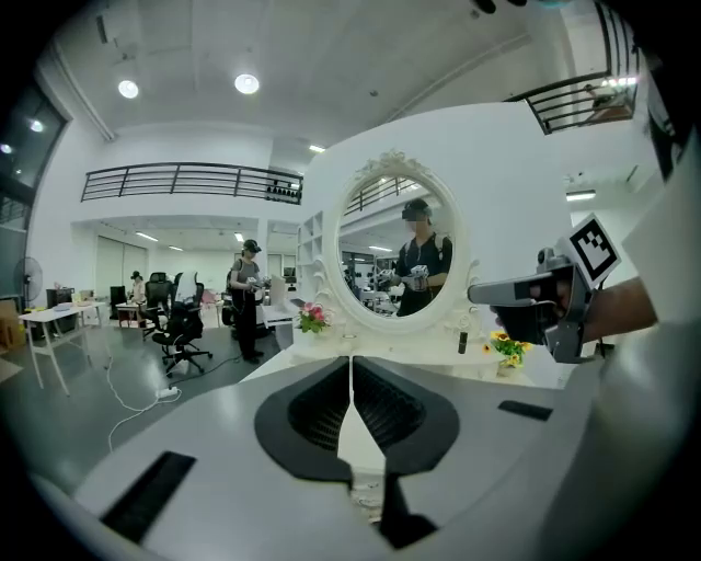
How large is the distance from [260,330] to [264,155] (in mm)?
4131

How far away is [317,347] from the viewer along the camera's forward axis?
560mm

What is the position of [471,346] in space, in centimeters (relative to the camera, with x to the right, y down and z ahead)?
(43.5, 24.6, 49.0)

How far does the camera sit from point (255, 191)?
324.0cm

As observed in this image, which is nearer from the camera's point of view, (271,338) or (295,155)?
(271,338)

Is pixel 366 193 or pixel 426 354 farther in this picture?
pixel 366 193

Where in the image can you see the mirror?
(395, 256)

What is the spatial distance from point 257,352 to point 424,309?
2278mm

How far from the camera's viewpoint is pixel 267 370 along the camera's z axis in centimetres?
53.1

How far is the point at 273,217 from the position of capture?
3489mm

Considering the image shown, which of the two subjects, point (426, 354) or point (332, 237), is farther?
point (332, 237)

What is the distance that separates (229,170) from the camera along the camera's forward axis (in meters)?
2.848

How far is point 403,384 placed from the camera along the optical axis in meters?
0.069

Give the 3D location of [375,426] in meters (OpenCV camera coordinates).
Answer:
(0.015, 0.089, 0.079)

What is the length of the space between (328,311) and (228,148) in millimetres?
4749

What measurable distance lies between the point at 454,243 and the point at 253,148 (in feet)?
16.116

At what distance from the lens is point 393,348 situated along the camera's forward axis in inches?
21.55

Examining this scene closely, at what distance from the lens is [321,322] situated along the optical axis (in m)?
0.565
